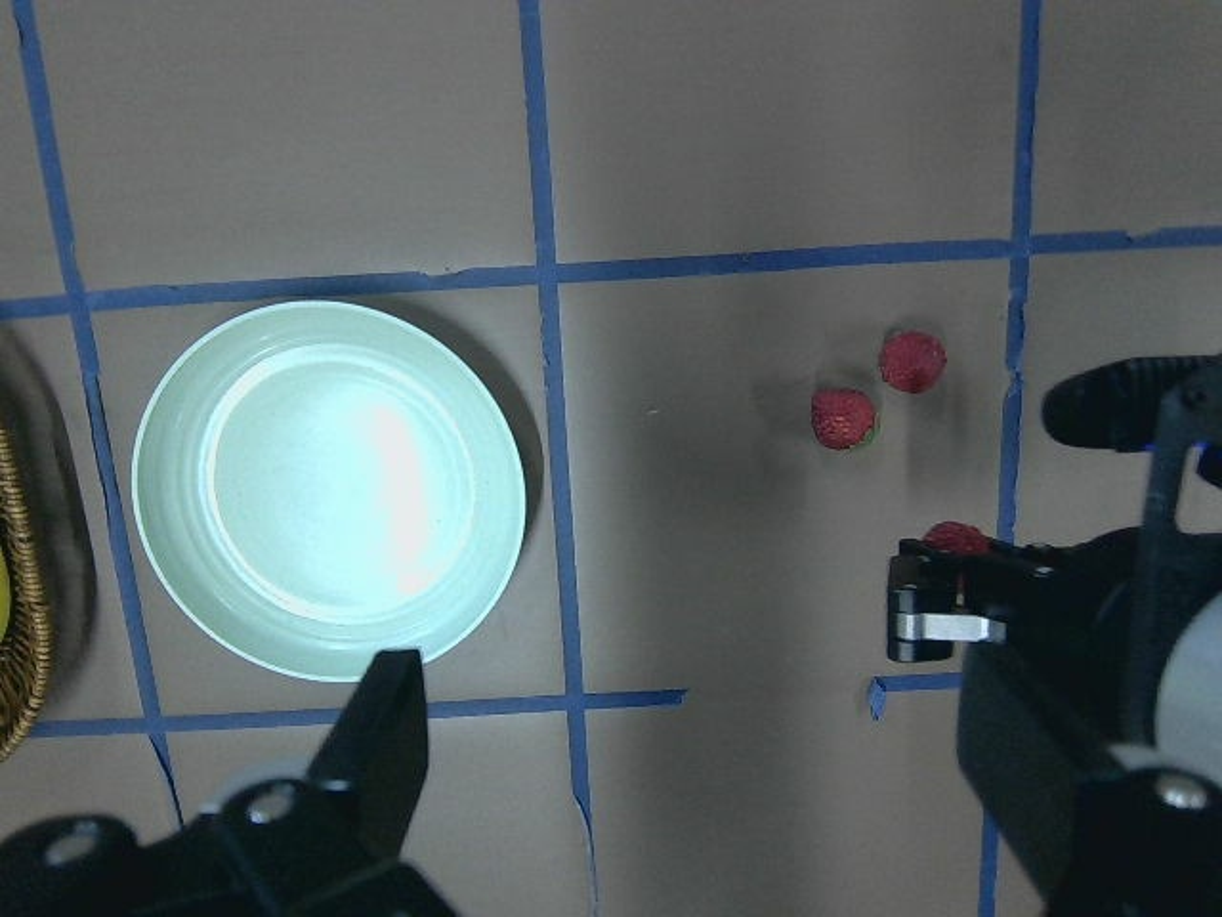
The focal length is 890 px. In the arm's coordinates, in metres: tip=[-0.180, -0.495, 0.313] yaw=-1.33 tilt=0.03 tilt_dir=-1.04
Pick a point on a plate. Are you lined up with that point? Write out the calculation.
Plate: pixel (329, 486)
Spot straight below the gripper: (643, 410)
Error right in the picture ~ -0.166 m
Error up in the picture ~ -0.036 m
Picture right, in the arm's axes = (cos(yaw), sin(yaw)) = (cos(-1.33), sin(-1.33)) = (0.238, -0.971)
Picture up, in the arm's axes = (-sin(yaw), cos(yaw)) = (0.971, 0.238)
Move = error right * picture right + error up * picture up = -0.166 * (0.238, -0.971) + (-0.036) * (0.971, 0.238) = (-0.074, 0.153) m
Goal = tip + move = (-0.180, -0.495) + (-0.074, 0.153) = (-0.254, -0.342) m
Length of the move = sqrt((-0.074)**2 + 0.153**2) = 0.170 m
Lined up (within 0.02 m)? 0.170 >= 0.02, so no
